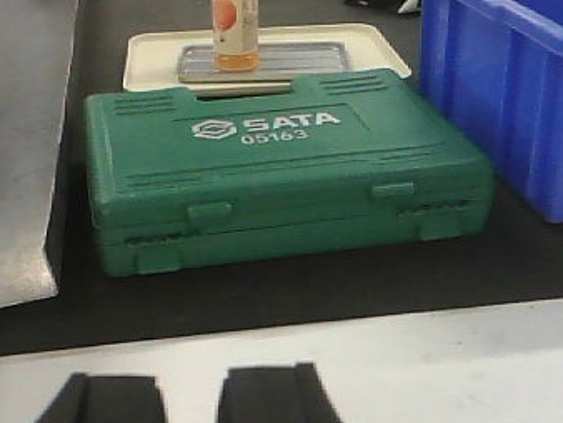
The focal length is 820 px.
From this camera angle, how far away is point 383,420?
1.948 feet

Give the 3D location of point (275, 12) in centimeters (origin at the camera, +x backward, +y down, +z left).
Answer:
(-142.7, -34.3, 1.0)

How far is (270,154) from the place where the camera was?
72.4 cm

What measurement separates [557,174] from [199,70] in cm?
54.4

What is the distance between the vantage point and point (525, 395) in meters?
0.621

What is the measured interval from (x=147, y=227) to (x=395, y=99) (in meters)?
0.306

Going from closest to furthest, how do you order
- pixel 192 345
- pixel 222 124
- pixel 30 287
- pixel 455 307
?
1. pixel 30 287
2. pixel 192 345
3. pixel 455 307
4. pixel 222 124

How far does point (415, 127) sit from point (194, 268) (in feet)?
0.804

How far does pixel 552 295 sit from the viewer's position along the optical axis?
2.398ft

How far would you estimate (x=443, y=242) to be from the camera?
0.744 m

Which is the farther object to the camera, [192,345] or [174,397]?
[192,345]

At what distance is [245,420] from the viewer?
0.328ft

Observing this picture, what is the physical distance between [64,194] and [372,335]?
278 mm

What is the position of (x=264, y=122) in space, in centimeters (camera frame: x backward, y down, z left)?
(-78.5, -8.5, 1.7)

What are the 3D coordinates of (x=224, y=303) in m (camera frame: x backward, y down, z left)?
(-0.688, 0.078, 0.048)

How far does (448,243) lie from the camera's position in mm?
743

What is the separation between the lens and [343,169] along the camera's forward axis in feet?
2.303

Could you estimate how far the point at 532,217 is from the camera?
77.4 centimetres

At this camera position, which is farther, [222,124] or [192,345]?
[222,124]

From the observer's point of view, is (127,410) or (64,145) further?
(64,145)

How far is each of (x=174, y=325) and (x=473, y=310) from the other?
25.1cm

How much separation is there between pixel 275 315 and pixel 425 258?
0.141 metres

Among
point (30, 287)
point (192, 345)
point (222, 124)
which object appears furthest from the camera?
point (222, 124)
